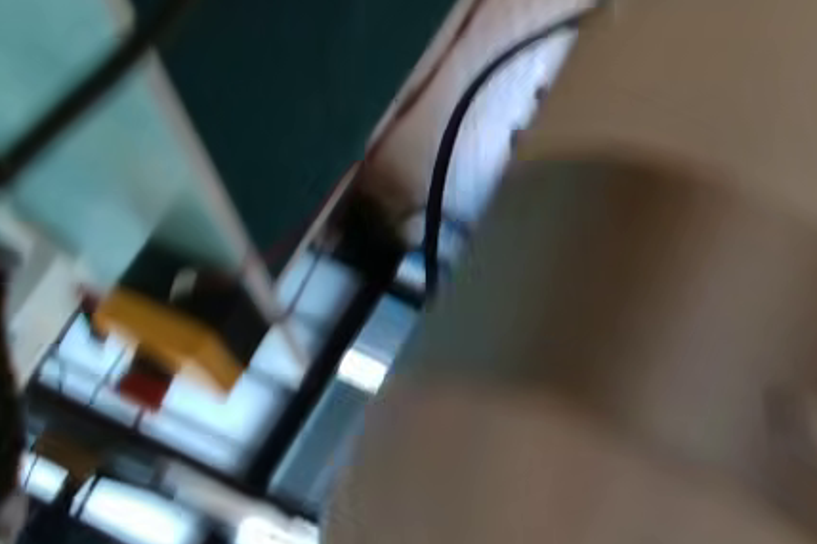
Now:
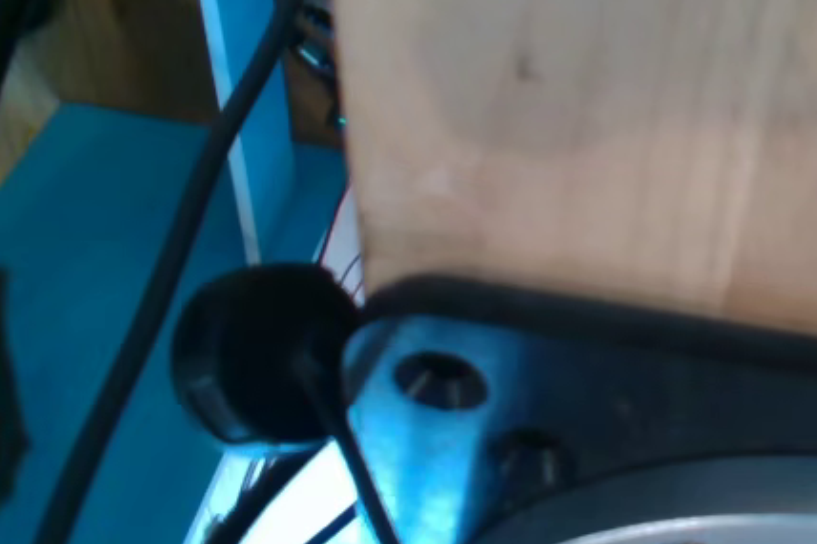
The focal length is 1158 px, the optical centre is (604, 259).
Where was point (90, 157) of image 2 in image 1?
out of view
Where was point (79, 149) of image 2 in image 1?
out of view
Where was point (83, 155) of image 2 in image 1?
out of view
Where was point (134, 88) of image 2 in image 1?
out of view
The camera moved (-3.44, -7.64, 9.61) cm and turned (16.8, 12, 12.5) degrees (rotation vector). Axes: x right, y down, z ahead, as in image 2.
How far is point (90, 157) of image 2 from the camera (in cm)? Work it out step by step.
Match in image 1: out of view, so can't triangulate
Estimated depth ≈ 118.1 cm
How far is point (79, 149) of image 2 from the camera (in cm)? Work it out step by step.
Match in image 1: out of view, so can't triangulate
Estimated depth ≈ 118.4 cm
